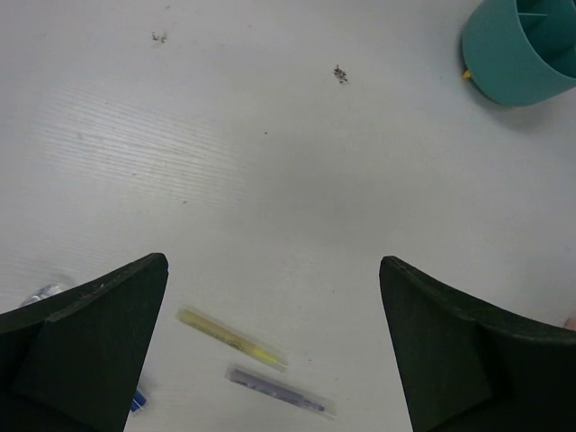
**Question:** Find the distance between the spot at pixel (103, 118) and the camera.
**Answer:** The distance between the lens and the spot at pixel (103, 118) is 330 mm.

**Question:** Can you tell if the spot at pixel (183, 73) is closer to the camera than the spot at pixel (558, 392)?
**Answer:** no

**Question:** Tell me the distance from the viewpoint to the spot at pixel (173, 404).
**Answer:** Seen from the camera, the spot at pixel (173, 404) lies at a depth of 317 mm.

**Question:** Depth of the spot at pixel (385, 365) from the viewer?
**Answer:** Relative to the camera, the spot at pixel (385, 365) sits at a depth of 377 mm.

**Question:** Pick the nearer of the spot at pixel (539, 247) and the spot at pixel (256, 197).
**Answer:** Of the spot at pixel (539, 247) and the spot at pixel (256, 197), the camera is closer to the spot at pixel (256, 197).

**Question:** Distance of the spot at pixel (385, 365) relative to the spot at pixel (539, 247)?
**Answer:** The vector from the spot at pixel (539, 247) to the spot at pixel (385, 365) has a length of 265 mm.

